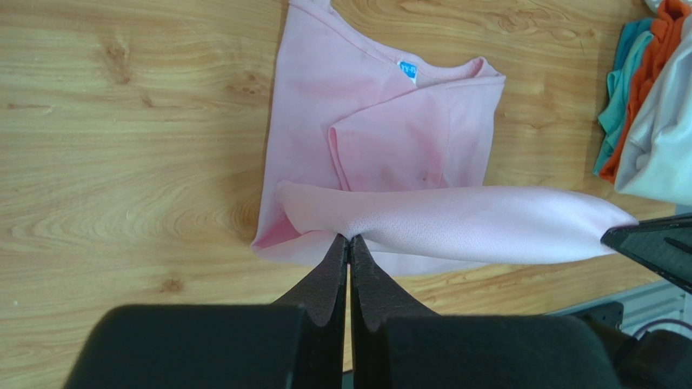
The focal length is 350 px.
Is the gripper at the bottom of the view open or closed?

Closed, or nearly so

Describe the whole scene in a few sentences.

A light pink cloth lies partly folded on a surface with a pale wood grain, with its lower part pulled out to the right by a dark gripper tip at the edge of the view. Another dark gripper points in from the bottom, with its tips at the cloth. Teal, orange and white fabrics are bunched together in the upper right.

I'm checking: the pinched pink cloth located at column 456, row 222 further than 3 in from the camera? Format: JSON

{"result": true}

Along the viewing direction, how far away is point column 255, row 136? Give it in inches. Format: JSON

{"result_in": 11.4}

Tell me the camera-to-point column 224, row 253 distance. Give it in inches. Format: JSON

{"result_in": 11.4}

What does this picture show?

It shows dark robotic grippers handling a light pink cloth on a wood-grain surface.

